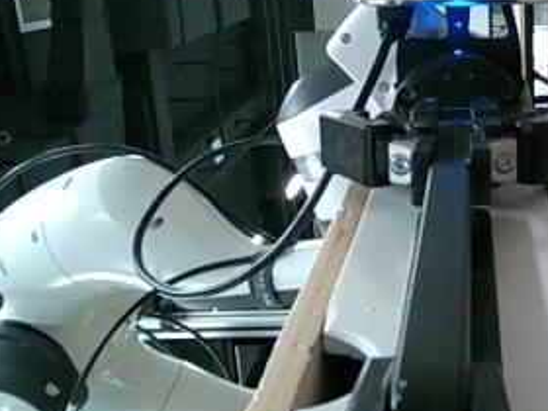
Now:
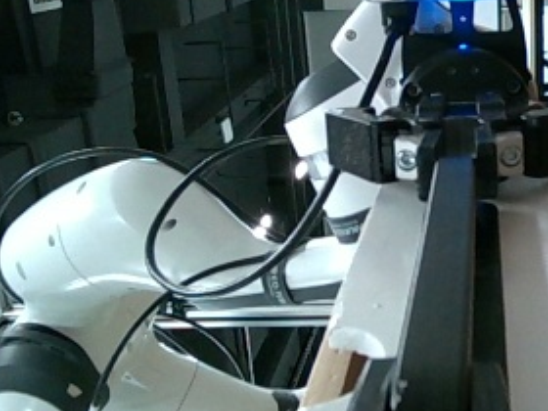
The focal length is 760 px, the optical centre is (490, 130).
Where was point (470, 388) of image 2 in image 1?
on the gripper
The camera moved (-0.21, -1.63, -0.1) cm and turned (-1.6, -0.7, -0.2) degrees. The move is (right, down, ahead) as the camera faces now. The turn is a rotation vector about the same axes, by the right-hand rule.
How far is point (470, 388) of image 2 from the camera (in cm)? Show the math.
Same point in image 1: it moves with the camera, so can't triangulate
Depth by eye ≈ 14.3 cm
